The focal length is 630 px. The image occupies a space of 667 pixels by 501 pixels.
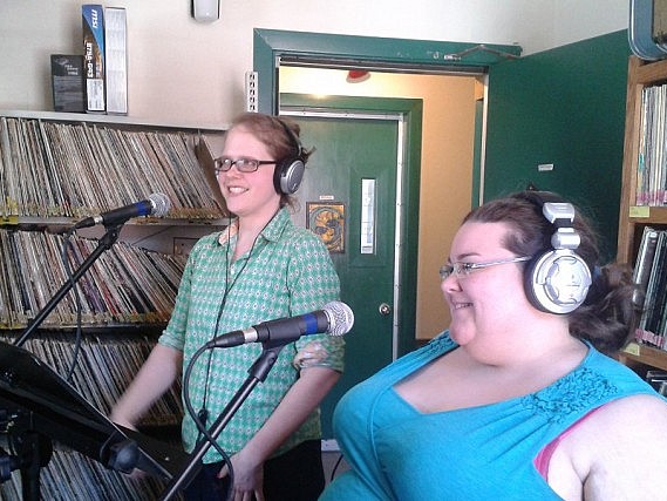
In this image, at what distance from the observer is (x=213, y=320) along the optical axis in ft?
4.78

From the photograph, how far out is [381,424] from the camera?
1134 mm

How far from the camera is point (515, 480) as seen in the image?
91 centimetres

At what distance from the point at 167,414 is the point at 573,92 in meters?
1.84

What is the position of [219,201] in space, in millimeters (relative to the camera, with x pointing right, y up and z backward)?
(-403, 175, -2223)

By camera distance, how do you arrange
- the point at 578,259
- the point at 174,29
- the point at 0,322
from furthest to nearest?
the point at 174,29
the point at 0,322
the point at 578,259

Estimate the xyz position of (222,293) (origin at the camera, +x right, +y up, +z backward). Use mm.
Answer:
(-262, -102, -1474)

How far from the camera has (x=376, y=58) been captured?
2.62 metres

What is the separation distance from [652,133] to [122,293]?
5.50 feet

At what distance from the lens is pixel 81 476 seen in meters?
2.14

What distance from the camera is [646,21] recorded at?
1561 mm

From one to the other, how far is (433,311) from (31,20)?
8.42 ft

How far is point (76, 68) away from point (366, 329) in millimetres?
2131

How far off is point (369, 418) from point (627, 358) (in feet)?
2.82

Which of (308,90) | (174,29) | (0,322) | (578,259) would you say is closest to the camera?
(578,259)

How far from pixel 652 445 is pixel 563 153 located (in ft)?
5.51

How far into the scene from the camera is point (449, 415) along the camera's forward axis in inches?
40.4

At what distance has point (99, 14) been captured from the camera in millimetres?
2123

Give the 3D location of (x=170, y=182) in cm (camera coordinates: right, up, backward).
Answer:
(-57, 24, -219)

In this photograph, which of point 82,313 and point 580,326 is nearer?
point 580,326

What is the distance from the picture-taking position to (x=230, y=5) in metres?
2.45

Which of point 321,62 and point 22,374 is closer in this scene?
point 22,374

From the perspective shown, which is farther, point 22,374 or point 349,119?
point 349,119
